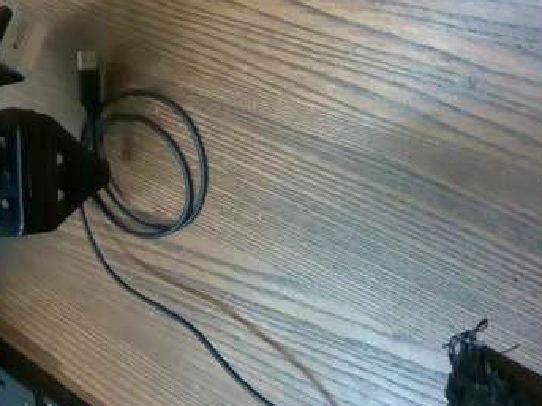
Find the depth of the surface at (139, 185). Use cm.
roughly 35.8 cm
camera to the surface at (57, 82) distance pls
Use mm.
roughly 366 mm
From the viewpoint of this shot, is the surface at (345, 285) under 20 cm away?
no
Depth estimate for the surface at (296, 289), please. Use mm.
roughly 327 mm
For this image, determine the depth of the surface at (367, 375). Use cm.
roughly 32.2 cm
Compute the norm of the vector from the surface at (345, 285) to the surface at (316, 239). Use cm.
roughly 3.1 cm
